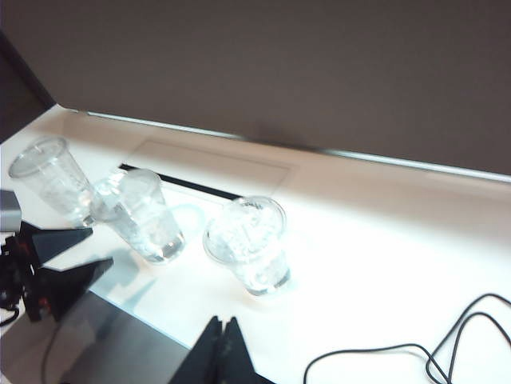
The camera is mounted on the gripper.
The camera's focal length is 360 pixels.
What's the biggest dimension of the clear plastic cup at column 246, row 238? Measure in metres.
0.116m

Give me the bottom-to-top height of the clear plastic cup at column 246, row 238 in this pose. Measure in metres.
0.109m

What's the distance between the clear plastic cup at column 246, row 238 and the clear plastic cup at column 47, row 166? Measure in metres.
0.362m

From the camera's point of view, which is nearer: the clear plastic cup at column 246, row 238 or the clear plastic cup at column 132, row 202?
The clear plastic cup at column 246, row 238

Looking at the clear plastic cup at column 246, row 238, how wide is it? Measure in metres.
0.081m

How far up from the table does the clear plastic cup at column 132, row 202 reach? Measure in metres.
0.126m

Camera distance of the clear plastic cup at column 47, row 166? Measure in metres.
0.554m

